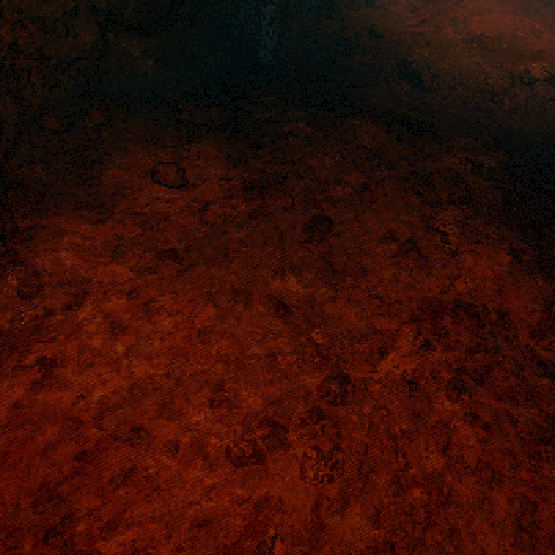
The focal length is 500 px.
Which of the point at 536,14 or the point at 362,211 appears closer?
the point at 362,211

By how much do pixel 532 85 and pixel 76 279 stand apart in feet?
18.1

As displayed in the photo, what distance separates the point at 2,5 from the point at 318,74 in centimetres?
293

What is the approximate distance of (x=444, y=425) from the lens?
2709mm

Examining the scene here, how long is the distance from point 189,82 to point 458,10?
14.8 ft

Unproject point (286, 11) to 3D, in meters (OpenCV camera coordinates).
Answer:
(0.15, -2.64, 5.55)

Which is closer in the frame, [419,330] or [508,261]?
[419,330]

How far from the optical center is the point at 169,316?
10.4 ft

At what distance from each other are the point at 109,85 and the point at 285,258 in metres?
2.41

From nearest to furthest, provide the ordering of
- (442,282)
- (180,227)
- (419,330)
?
(419,330)
(442,282)
(180,227)

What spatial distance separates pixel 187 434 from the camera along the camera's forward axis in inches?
106

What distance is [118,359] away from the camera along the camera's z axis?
2944 millimetres

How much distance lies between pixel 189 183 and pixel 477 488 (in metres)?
2.99

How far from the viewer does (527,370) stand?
9.89 ft

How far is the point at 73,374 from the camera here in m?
2.88

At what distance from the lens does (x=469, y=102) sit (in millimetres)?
5684

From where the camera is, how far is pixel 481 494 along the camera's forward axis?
238 centimetres

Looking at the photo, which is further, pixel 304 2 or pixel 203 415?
pixel 304 2

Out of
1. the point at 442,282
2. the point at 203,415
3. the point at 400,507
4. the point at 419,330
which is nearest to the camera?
the point at 400,507

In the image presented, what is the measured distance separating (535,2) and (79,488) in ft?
32.1

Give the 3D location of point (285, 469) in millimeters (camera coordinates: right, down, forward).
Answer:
(45, 991, 2496)

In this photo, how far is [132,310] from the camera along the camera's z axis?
3.16 m

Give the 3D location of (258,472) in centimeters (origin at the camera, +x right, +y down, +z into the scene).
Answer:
(-9, 99, 247)
